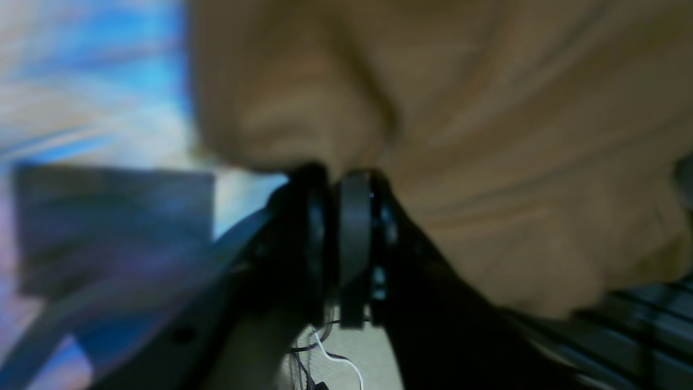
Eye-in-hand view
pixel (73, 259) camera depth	0.09 m
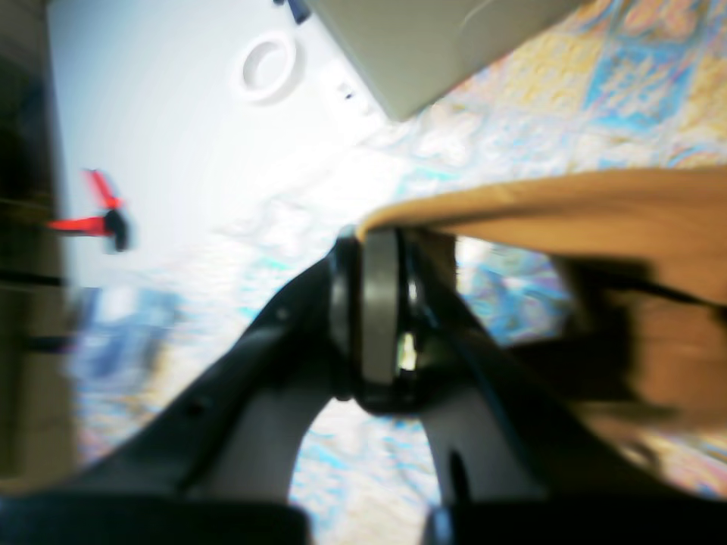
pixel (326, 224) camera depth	0.54 m
